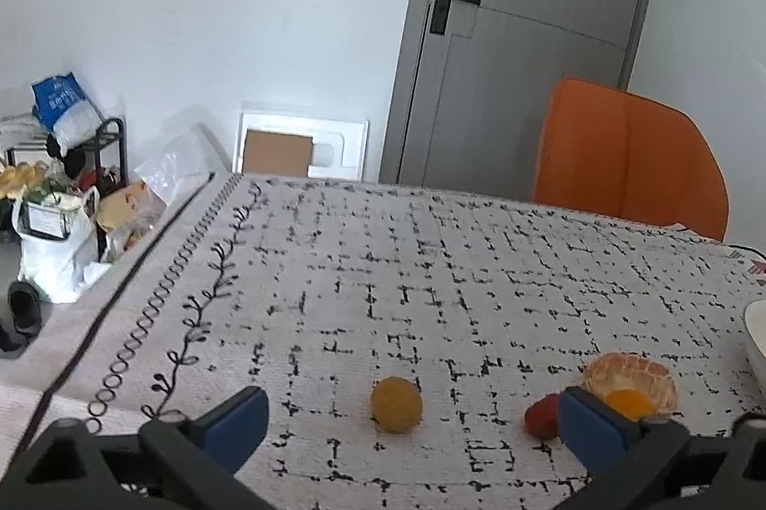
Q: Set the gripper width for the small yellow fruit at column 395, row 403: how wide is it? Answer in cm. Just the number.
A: 2.6
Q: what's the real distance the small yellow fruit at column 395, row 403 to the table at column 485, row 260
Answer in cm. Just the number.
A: 20.8
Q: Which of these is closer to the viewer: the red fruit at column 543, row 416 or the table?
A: red fruit
